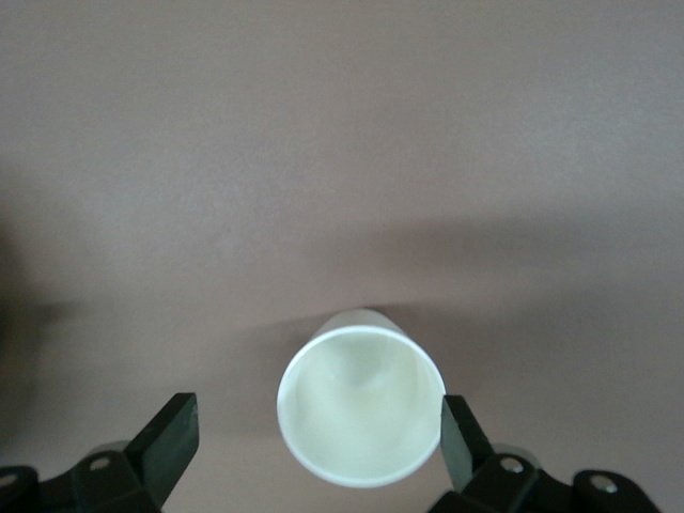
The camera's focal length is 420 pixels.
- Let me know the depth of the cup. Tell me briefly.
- The distance from the camera to the cup is 24.6 cm.
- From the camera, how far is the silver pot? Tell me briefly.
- No silver pot in view, so I can't say.
